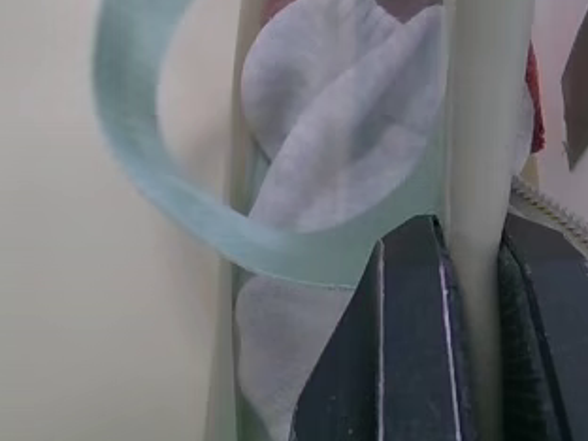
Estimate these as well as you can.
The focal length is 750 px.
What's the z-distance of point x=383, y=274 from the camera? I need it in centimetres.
About 7.3cm.
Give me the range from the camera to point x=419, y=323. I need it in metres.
It's about 0.067m away.
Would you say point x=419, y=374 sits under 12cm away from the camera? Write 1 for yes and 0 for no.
1
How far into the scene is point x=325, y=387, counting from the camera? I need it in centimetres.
Point x=325, y=387 sits about 6.5cm away.
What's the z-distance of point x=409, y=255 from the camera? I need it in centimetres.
Roughly 7.6cm.
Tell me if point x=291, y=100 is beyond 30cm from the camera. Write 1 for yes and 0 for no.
0
